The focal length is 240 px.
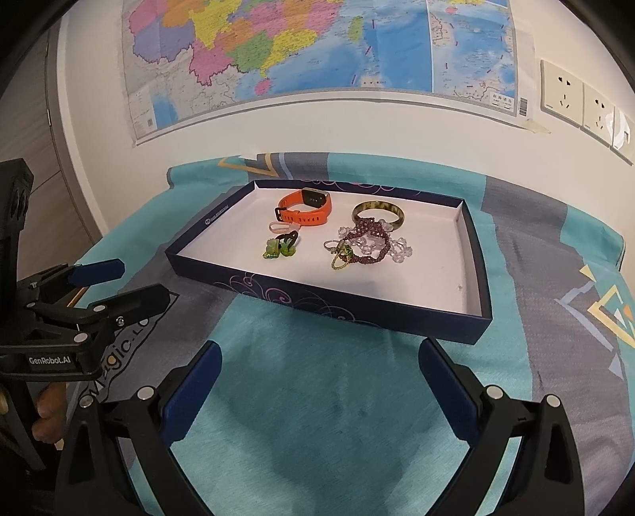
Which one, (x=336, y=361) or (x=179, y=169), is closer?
(x=336, y=361)

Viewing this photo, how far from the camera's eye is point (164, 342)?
0.570ft

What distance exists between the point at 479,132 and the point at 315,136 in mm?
265

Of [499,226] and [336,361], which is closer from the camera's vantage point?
[336,361]

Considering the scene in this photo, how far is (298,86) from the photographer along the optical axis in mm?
308

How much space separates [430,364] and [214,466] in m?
0.136

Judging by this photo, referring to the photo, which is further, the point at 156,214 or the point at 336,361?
the point at 156,214

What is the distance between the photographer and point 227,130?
404 mm

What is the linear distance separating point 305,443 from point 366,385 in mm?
53

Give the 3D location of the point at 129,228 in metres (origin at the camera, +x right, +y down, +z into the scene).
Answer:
(-0.356, -0.087, 0.352)

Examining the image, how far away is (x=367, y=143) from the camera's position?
339mm

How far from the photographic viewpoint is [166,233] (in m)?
0.314

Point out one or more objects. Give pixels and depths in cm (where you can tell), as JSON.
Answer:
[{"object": "dark blue shallow box", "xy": [482, 286], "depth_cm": 15.6}, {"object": "purple beaded bracelet", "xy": [367, 242]}, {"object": "orange smartwatch", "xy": [306, 208]}, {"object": "brown-green bangle", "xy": [379, 212]}]

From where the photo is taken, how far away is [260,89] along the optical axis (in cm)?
32.8

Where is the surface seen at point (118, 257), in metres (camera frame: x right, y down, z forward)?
(-0.314, -0.027, 0.285)

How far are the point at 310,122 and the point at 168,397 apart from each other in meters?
0.410

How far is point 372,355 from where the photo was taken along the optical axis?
15.6cm

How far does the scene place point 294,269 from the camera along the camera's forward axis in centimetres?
22.6
